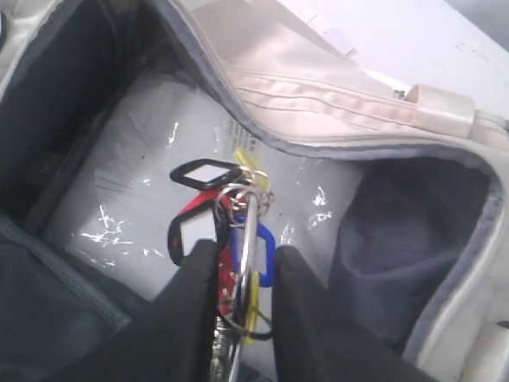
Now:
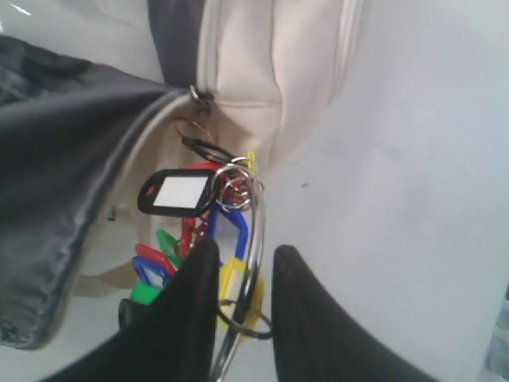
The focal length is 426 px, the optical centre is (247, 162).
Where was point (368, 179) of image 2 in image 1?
out of view
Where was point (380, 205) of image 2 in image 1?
out of view
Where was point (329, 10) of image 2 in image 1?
out of view
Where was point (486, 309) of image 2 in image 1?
out of view
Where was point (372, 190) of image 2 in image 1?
out of view
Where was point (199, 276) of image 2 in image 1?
on the gripper
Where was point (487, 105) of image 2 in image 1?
out of view
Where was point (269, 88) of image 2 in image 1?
out of view
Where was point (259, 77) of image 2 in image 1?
out of view
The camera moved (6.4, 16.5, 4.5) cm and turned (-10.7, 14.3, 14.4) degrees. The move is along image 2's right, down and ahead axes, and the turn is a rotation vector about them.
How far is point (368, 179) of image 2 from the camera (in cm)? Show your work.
Same point in image 1: out of view, so can't triangulate
Depth by eye: about 44.8 cm
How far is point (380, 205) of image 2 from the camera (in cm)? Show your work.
Same point in image 1: out of view, so can't triangulate
Depth by eye: about 44.8 cm
